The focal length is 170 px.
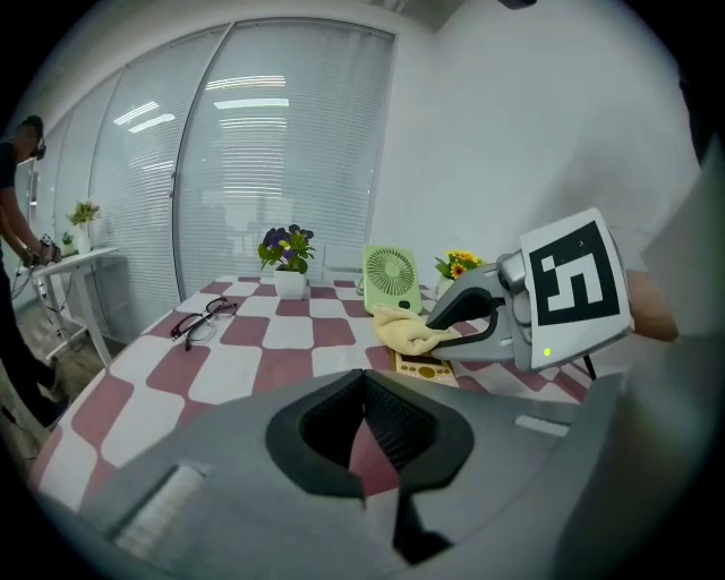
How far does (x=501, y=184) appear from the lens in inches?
16.24

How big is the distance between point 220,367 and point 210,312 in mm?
146

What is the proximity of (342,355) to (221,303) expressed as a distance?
0.258m

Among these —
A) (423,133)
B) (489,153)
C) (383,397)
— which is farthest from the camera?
(423,133)

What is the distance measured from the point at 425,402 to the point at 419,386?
1.6 cm

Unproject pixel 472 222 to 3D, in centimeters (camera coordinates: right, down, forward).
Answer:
(40.5, -23.9, 54.1)

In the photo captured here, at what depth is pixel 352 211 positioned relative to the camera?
2.700 ft

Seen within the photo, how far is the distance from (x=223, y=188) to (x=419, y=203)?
101.9cm

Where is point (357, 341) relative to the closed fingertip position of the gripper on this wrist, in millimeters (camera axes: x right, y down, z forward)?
(-15, 28, 141)

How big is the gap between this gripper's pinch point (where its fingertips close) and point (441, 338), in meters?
0.111

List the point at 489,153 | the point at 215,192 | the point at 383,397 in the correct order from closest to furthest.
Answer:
the point at 383,397 < the point at 489,153 < the point at 215,192

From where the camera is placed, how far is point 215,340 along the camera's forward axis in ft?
0.620

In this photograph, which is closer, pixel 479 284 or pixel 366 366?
pixel 479 284

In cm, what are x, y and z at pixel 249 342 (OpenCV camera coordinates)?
(-15.5, 7.6, 20.5)

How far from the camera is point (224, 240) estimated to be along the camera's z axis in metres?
0.712

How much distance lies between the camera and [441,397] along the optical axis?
6.9cm

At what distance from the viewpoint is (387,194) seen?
809 millimetres

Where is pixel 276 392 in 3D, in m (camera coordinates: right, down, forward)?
(-0.043, 0.053, 0.073)

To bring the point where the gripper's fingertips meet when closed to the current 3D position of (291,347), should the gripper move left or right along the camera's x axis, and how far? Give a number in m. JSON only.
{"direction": "left", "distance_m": 0.103}

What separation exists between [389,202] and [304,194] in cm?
42.6

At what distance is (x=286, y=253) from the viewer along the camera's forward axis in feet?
0.996

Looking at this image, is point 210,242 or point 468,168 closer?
point 468,168

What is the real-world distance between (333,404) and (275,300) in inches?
12.40

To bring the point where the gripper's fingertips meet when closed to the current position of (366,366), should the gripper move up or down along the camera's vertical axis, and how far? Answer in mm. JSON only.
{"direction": "down", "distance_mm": 46}

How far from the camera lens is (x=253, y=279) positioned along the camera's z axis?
43.4 cm

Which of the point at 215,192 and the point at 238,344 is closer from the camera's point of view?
the point at 238,344

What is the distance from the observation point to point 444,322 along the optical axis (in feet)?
0.627
